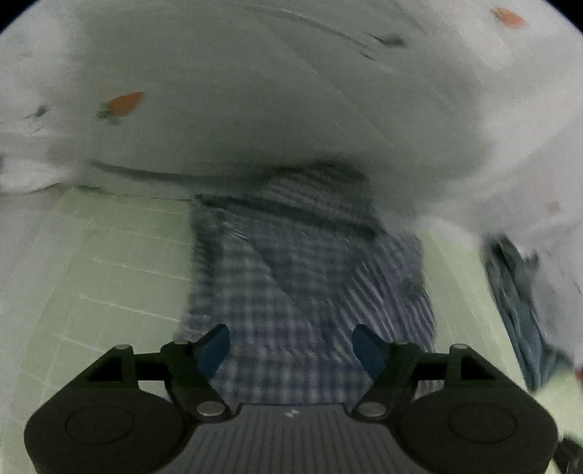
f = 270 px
the point at (495, 308) distance from viewpoint ... 31.9cm
farther of the point at (479, 278) and the point at (492, 346) ... the point at (479, 278)
the point at (224, 191) z distance from camera ... 29.0cm
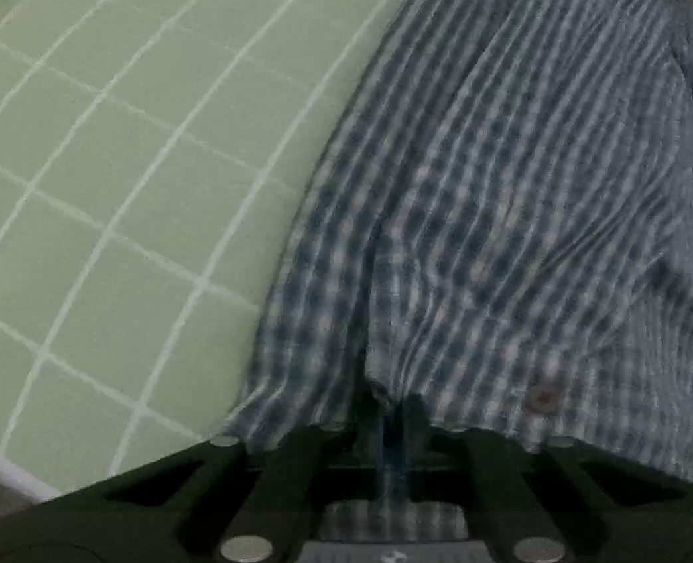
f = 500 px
the point at (367, 309) distance from viewpoint ... 15.3cm
the point at (290, 276) z distance from camera ... 15.4cm
